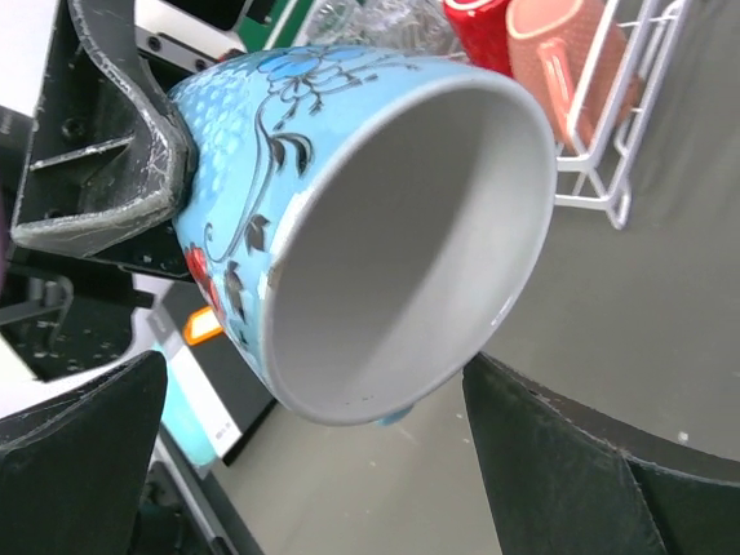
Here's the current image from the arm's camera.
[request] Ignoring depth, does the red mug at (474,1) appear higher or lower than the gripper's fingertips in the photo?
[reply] higher
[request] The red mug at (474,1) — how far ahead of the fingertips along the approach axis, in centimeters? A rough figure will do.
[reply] 36 centimeters
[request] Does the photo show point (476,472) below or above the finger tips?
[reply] below
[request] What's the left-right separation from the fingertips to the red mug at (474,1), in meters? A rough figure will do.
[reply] 0.13 meters right
